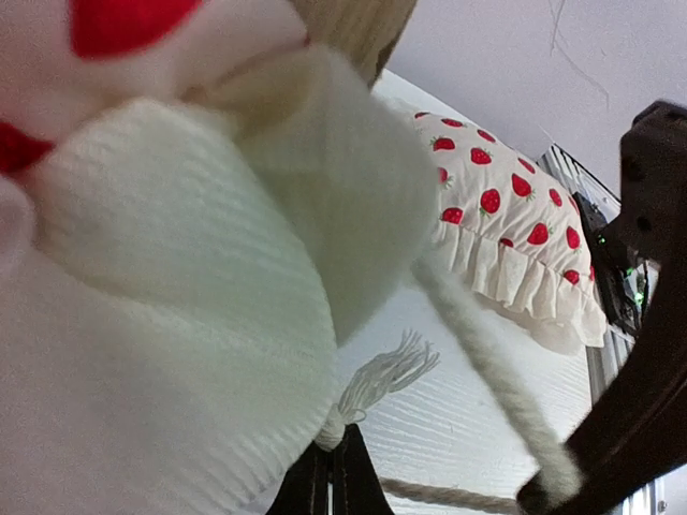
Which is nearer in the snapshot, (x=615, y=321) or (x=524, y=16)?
(x=615, y=321)

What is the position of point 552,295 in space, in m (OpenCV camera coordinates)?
(0.157, 0.032, 0.230)

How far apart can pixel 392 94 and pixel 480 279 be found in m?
0.236

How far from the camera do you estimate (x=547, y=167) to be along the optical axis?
1.502 feet

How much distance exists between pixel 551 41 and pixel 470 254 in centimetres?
35.0

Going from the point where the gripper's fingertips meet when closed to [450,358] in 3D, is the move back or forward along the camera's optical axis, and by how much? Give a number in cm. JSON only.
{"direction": "forward", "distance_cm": 10.5}

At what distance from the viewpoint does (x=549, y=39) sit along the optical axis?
0.351 meters

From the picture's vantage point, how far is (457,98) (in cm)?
44.3

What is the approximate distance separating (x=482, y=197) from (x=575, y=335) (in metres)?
0.137

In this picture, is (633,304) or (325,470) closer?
(325,470)

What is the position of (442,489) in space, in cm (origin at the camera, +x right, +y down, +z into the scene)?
(5.5, 11.9, 15.0)

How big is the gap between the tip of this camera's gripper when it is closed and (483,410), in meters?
0.134

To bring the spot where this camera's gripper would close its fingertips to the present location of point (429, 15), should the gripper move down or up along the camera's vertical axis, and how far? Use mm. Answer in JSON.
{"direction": "up", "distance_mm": 341}

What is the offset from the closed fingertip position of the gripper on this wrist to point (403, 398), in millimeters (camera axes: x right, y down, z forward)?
(35, 21, 80)

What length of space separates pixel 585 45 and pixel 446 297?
1.324 feet

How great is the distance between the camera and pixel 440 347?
0.200m

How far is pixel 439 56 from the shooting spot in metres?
0.409

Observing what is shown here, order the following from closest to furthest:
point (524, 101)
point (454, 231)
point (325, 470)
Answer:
point (325, 470)
point (454, 231)
point (524, 101)

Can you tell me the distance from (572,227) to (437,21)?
0.304 meters

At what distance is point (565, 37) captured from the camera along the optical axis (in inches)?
13.46

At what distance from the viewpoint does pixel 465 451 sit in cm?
16.8

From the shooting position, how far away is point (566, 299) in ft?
0.776

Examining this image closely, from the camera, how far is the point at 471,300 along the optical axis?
8.98 inches

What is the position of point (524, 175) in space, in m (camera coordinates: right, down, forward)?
(0.138, -0.055, 0.237)

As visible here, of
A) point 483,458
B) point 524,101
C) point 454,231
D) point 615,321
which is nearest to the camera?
point 483,458

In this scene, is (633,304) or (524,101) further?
(524,101)
